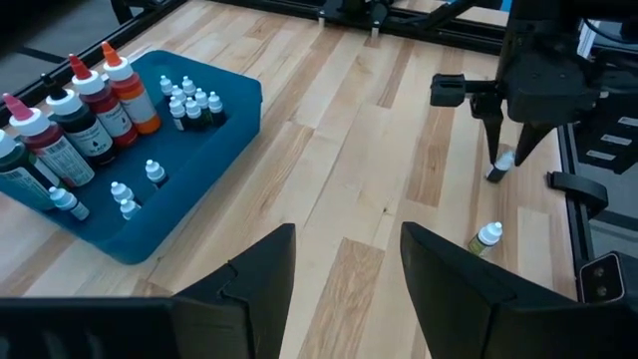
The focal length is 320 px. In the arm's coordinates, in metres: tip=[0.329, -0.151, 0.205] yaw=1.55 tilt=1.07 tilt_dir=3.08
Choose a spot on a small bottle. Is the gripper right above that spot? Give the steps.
Small bottle: at (65, 200)
Where the gripper would land: below the picture
Error right in the picture ≈ -0.259 m
Error up in the picture ≈ 0.144 m
Picture right, in the arm's axes = (cos(yaw), sin(yaw)) = (cos(1.55), sin(1.55)) = (0.021, 1.000)
Picture up, in the arm's axes = (-sin(yaw), cos(yaw)) = (-1.000, 0.021)
Move = error right × picture right + error up × picture up = -0.259 × (0.021, 1.000) + 0.144 × (-1.000, 0.021) = (-0.149, -0.256) m
Goal = tip + move = (0.329, -0.151) + (-0.149, -0.256) = (0.180, -0.407) m
Length of the move = √((-0.149)² + (-0.256)²) = 0.296 m
Lined up (within 0.02 m)? 0.296 ≥ 0.02, so no
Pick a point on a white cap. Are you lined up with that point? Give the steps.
White cap: at (67, 105)
Where the gripper would land: below the picture
Error right in the picture ≈ -0.266 m
Error up in the picture ≈ 0.222 m
Picture right, in the arm's axes = (cos(yaw), sin(yaw)) = (cos(1.55), sin(1.55)) = (0.021, 1.000)
Picture up, in the arm's axes = (-sin(yaw), cos(yaw)) = (-1.000, 0.021)
Move = error right × picture right + error up × picture up = -0.266 × (0.021, 1.000) + 0.222 × (-1.000, 0.021) = (-0.228, -0.261) m
Goal = tip + move = (0.329, -0.151) + (-0.228, -0.261) = (0.101, -0.412) m
Length of the move = √((-0.228)² + (-0.261)²) = 0.347 m
Lined up (within 0.02 m)? 0.347 ≥ 0.02, so no
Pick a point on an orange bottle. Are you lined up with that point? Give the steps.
Orange bottle: at (127, 85)
Where the gripper would land: below the picture
Error right in the picture ≈ -0.232 m
Error up in the picture ≈ 0.279 m
Picture right, in the arm's axes = (cos(yaw), sin(yaw)) = (cos(1.55), sin(1.55)) = (0.021, 1.000)
Picture up, in the arm's axes = (-sin(yaw), cos(yaw)) = (-1.000, 0.021)
Move = error right × picture right + error up × picture up = -0.232 × (0.021, 1.000) + 0.279 × (-1.000, 0.021) = (-0.284, -0.226) m
Goal = tip + move = (0.329, -0.151) + (-0.284, -0.226) = (0.045, -0.377) m
Length of the move = √((-0.284)² + (-0.226)²) = 0.363 m
Lined up (within 0.02 m)? 0.363 ≥ 0.02, so no
